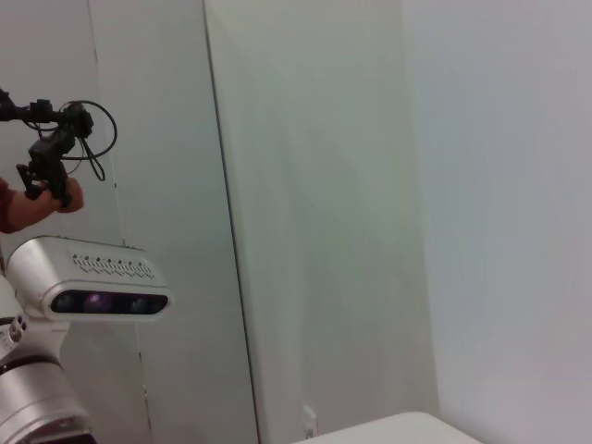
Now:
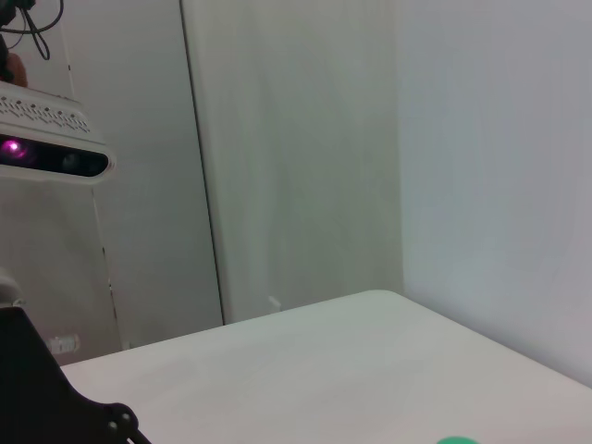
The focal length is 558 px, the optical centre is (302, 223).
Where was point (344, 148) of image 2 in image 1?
[375, 259]
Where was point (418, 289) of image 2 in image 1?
[453, 408]
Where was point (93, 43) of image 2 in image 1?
[141, 163]
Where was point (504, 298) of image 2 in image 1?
[538, 420]
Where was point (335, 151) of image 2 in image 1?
[366, 262]
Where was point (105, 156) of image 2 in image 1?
[166, 297]
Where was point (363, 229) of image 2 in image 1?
[397, 340]
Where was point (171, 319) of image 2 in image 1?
[204, 429]
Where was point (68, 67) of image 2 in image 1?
[115, 185]
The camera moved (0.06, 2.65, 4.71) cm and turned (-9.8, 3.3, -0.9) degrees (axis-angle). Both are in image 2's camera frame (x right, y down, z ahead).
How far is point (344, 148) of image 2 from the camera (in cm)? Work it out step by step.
Match in image 1: (375, 259)
Lens distortion: small
Corrected for the turn = (375, 259) rotated by (9.8, -3.3, 0.9) degrees = (343, 164)
Disparity in y = 164 - 148 = 16 px
Pixels from centre = 164 - 223 = -59 px
Depth = (focal length * move down - pixels from centre * move ahead) / disparity = (558 * 2.65 - (-59) * 4.71) / 16 = (1478.7 - (-277.89)) / 16 = 1756.59 / 16 = 109.8 cm
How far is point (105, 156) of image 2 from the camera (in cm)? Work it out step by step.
Match in image 1: (166, 297)
Lens distortion: small
Corrected for the turn = (166, 297) rotated by (9.8, -3.3, 0.9) degrees = (132, 199)
Disparity in y = 199 - 156 = 43 px
Pixels from centre = 199 - 223 = -24 px
Depth = (focal length * move down - pixels from centre * move ahead) / disparity = (558 * 2.65 - (-24) * 4.71) / 43 = (1478.7 - (-113.04)) / 43 = 1591.74 / 43 = 37.0 cm
